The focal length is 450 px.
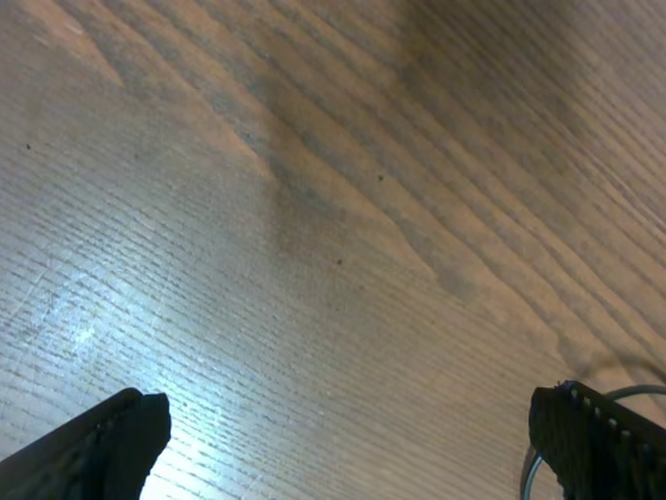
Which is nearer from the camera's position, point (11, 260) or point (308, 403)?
point (11, 260)

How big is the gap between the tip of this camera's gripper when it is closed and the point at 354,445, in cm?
14.8

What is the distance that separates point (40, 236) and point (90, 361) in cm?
5.7

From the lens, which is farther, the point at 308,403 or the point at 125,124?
the point at 308,403

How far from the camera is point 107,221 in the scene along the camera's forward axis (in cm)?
19.1

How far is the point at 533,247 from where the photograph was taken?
0.225m

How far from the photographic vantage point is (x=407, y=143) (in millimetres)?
205

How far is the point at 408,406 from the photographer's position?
22.8cm

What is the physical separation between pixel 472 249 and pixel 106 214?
166 millimetres

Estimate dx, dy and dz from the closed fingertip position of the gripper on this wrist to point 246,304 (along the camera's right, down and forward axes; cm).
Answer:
(-4.2, -0.9, 11.1)

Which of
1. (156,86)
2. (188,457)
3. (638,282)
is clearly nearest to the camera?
(156,86)

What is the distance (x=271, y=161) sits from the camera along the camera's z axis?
0.197m

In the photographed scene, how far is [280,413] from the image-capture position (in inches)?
8.59

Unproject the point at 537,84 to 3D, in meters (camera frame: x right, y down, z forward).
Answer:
(0.098, -0.079, 0.210)

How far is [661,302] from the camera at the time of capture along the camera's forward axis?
0.797ft

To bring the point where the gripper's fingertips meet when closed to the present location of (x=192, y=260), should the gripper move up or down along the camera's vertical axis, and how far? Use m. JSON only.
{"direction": "up", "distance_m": 0.029}

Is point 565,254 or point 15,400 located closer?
point 15,400

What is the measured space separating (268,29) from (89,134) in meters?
0.084

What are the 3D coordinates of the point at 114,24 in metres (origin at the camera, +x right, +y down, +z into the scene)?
(-0.086, -0.089, 0.179)

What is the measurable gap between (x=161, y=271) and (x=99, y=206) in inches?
1.44

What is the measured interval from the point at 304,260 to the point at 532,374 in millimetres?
138

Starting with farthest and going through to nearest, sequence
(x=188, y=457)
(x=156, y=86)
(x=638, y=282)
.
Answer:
(x=638, y=282), (x=188, y=457), (x=156, y=86)

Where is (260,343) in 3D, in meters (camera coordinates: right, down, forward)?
(-0.033, 0.043, 0.210)

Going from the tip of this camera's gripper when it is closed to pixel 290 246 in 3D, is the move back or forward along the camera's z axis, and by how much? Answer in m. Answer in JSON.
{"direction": "forward", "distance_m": 0.110}

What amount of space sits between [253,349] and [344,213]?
76mm

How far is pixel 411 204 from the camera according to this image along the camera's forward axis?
211 mm

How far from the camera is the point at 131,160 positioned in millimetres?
188
